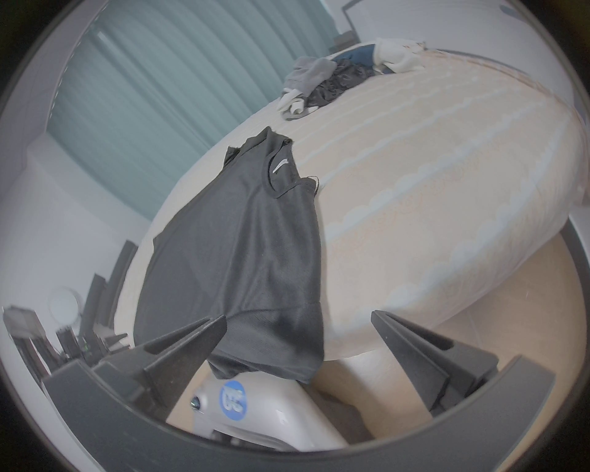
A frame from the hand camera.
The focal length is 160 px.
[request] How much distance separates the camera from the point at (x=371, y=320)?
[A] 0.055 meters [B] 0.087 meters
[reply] [B]
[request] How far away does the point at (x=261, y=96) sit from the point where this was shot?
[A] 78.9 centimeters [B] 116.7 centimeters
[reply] [B]
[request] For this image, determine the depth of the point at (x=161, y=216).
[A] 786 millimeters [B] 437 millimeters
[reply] [A]
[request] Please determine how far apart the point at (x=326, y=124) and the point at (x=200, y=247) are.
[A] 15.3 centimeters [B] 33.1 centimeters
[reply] [B]
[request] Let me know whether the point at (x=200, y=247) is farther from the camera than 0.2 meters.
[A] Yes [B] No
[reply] [A]
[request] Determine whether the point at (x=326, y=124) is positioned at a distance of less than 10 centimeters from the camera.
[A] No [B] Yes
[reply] [A]
